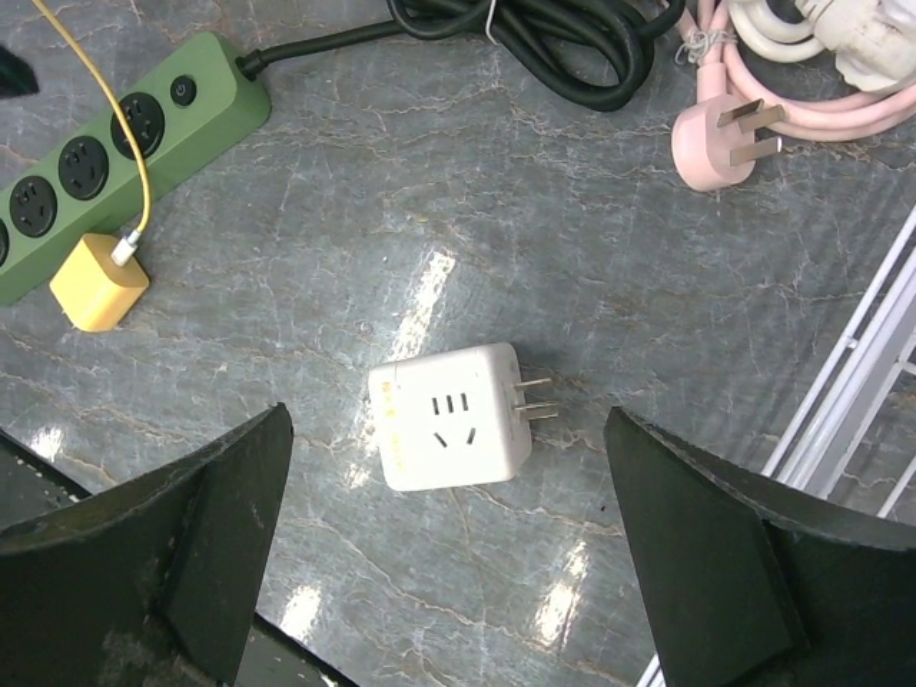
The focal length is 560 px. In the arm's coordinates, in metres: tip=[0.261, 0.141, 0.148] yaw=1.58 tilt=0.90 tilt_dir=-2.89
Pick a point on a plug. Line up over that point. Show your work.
Plug: pixel (452, 414)
Going straight down, the gripper lands at: (516, 392)
Error right in the image ≈ -0.024 m
Error up in the image ≈ -0.008 m
Image right, in the arm's axes = (cos(yaw), sin(yaw)) = (cos(1.58), sin(1.58)) = (-0.009, 1.000)
Image up, in the arm's axes = (-sin(yaw), cos(yaw)) = (-1.000, -0.009)
Move = error right × image right + error up × image up = -0.024 × (-0.009, 1.000) + (-0.008) × (-1.000, -0.009) = (0.008, -0.024) m
Target = tip + move = (0.261, 0.141) + (0.008, -0.024) = (0.269, 0.117) m
Distance to move = √(0.008² + (-0.024)²) = 0.025 m
Lined up already (within 0.02 m)? 0.025 ≥ 0.02, so no
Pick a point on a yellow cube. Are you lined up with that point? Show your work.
Yellow cube: pixel (93, 289)
Going straight down, the gripper lands at: (516, 392)
Error right in the image ≈ -0.251 m
Error up in the image ≈ 0.054 m
Image right, in the arm's axes = (cos(yaw), sin(yaw)) = (cos(1.58), sin(1.58)) = (-0.009, 1.000)
Image up, in the arm's axes = (-sin(yaw), cos(yaw)) = (-1.000, -0.009)
Move = error right × image right + error up × image up = -0.251 × (-0.009, 1.000) + 0.054 × (-1.000, -0.009) = (-0.052, -0.251) m
Target = tip + move = (0.261, 0.141) + (-0.052, -0.251) = (0.209, -0.110) m
Distance to move = √((-0.052)² + (-0.251)²) = 0.256 m
Lined up (within 0.02 m)? 0.256 ≥ 0.02, so no
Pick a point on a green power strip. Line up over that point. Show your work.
Green power strip: pixel (211, 106)
Going straight down, the gripper lands at: (516, 392)
Error right in the image ≈ -0.164 m
Error up in the image ≈ 0.148 m
Image right, in the arm's axes = (cos(yaw), sin(yaw)) = (cos(1.58), sin(1.58)) = (-0.009, 1.000)
Image up, in the arm's axes = (-sin(yaw), cos(yaw)) = (-1.000, -0.009)
Move = error right × image right + error up × image up = -0.164 × (-0.009, 1.000) + 0.148 × (-1.000, -0.009) = (-0.147, -0.165) m
Target = tip + move = (0.261, 0.141) + (-0.147, -0.165) = (0.114, -0.024) m
Distance to move = √((-0.147)² + (-0.165)²) = 0.221 m
Lined up already (within 0.02 m)? 0.221 ≥ 0.02, so no
